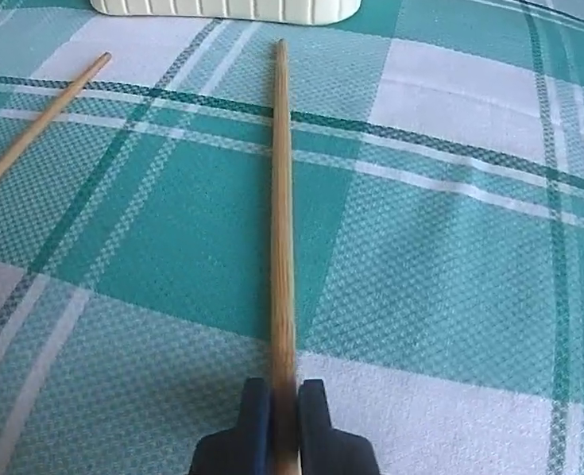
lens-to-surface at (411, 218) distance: 164 millimetres
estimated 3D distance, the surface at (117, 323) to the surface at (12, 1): 280 millimetres
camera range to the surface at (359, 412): 124 millimetres
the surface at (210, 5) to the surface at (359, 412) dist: 211 millimetres
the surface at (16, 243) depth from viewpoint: 154 millimetres
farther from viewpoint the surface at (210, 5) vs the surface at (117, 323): the surface at (210, 5)
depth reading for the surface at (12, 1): 276 millimetres
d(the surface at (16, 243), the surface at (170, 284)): 62 millimetres
